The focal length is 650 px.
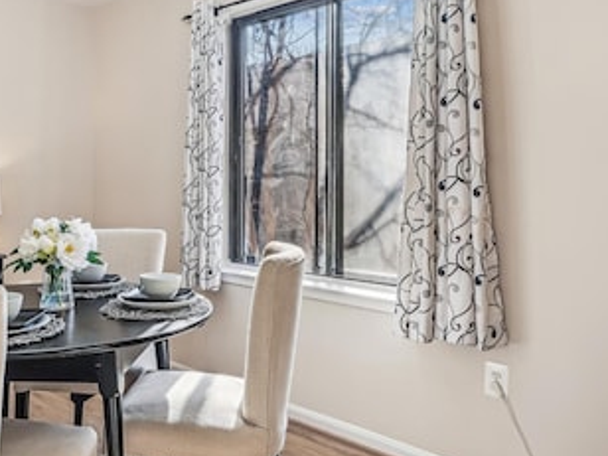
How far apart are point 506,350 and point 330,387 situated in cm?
88

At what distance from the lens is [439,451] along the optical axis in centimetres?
269

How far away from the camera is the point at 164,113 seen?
12.9 ft

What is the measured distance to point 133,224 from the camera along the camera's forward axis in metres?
4.18

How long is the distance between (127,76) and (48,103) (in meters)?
0.60

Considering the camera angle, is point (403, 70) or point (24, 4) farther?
point (24, 4)

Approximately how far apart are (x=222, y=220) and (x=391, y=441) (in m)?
1.43

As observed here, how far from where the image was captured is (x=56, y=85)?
431 centimetres

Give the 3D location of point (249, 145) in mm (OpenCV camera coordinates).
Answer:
(-306, -452, 3515)

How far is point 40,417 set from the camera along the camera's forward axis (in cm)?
308

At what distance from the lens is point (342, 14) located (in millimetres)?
3072

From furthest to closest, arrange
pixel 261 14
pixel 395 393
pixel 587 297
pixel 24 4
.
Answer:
pixel 24 4 → pixel 261 14 → pixel 395 393 → pixel 587 297

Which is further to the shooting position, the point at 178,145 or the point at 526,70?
the point at 178,145

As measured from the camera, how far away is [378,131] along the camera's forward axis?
297 centimetres

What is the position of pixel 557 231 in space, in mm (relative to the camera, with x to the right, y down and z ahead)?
(863, 12, 2378)

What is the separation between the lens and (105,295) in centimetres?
231

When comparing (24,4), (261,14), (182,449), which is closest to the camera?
(182,449)

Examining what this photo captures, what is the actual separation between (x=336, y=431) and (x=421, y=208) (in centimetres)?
115

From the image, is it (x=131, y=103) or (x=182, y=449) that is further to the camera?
(x=131, y=103)

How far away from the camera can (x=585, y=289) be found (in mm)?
2321

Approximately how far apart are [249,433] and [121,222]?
109 inches

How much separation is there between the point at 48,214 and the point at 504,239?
122 inches

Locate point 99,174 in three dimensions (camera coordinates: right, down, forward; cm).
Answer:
(-146, -38, 447)
